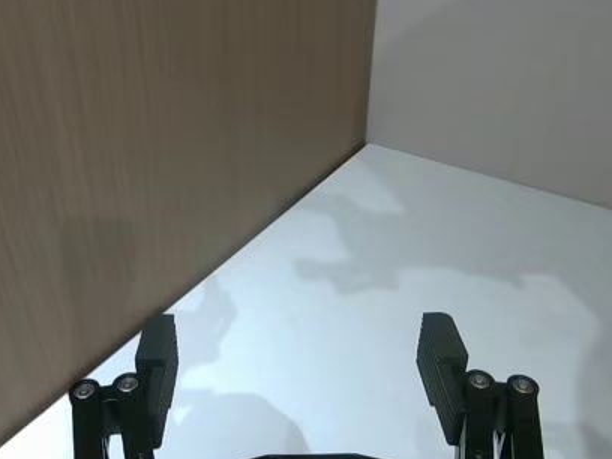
(1) Tell me the distance from the viewpoint to the spot at pixel (447, 234).
[A] 247mm
[B] 391mm
[C] 619mm
[D] 980mm
Solution: C
(2) I wonder if the spot at pixel (228, 428) is further away from the camera than the spot at pixel (198, 335).
[A] Yes
[B] No
Solution: B
(3) Is the spot at pixel (92, 203) nearer to the point the photo was taken from than the spot at pixel (306, 200)?
[A] No
[B] Yes
Solution: B
